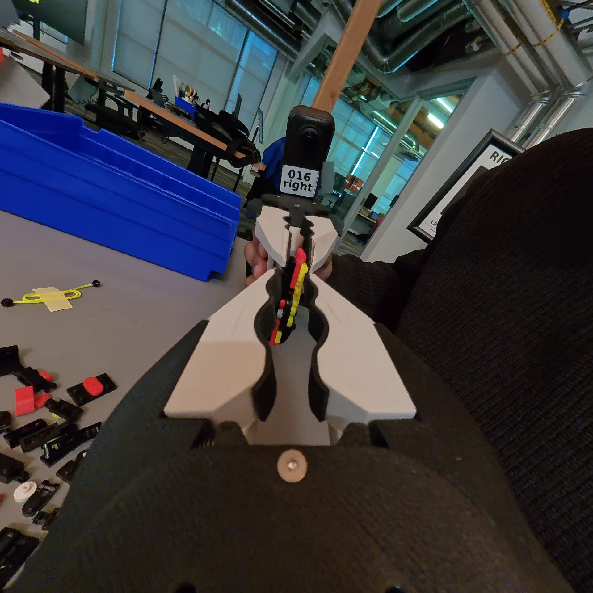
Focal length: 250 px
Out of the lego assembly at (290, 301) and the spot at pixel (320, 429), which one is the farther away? The spot at pixel (320, 429).
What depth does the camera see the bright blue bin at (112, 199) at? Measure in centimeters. 29.2 cm.
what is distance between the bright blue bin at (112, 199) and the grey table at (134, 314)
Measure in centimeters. 14.6 cm.
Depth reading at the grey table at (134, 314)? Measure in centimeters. 25.9 cm.
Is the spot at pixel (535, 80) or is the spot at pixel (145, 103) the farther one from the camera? The spot at pixel (535, 80).
